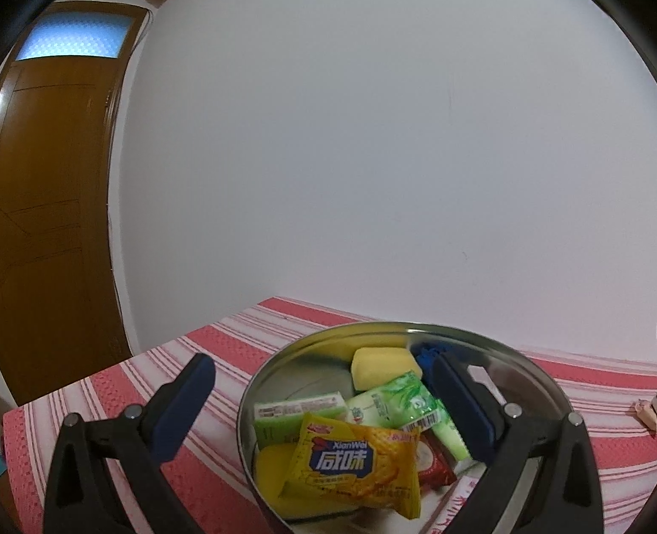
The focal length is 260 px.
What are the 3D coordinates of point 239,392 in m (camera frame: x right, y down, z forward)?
(-0.106, 0.147, 0.269)

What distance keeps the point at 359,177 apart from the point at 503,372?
1.259 feet

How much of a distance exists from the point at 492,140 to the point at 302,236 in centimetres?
40.5

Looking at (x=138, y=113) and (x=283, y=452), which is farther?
(x=138, y=113)

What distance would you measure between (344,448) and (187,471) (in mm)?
146

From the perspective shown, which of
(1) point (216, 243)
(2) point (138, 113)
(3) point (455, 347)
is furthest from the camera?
(2) point (138, 113)

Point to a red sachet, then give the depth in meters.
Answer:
[435, 462], 0.151 meters

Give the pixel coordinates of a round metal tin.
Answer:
(538, 373)

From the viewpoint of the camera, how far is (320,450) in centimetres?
13.8

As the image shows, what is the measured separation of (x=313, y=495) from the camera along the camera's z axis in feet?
0.366

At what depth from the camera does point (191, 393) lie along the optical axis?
0.076 metres

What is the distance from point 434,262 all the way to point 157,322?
1221mm

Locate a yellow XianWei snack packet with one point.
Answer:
(355,462)

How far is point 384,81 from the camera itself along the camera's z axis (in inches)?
14.74

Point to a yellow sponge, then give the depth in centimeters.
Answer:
[385,365], 28.3 centimeters

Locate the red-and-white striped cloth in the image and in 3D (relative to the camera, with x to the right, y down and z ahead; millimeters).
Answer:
[210,343], at (-189, 119, 371)

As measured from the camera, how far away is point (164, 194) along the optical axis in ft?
2.606

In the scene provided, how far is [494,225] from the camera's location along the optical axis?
0.349 meters

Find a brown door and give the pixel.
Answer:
(45, 228)

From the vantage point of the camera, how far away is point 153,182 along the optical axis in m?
0.840

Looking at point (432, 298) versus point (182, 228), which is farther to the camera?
point (182, 228)

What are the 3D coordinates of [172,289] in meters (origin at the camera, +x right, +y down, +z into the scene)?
(-0.608, 0.078, 0.877)

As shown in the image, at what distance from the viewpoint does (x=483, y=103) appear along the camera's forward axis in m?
0.303
